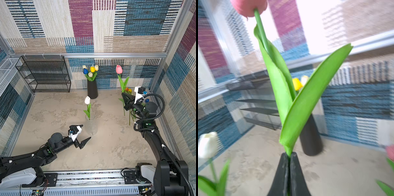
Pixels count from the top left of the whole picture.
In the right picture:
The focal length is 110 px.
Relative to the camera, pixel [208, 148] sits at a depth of 206 millimetres.
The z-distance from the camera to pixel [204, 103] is 682 millimetres.
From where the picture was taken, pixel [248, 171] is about 518 millimetres away.
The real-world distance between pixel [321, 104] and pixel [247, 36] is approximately 544 millimetres.
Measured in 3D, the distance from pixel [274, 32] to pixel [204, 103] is 615 millimetres.
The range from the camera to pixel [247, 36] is 615 millimetres.
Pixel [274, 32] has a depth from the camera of 513 millimetres.
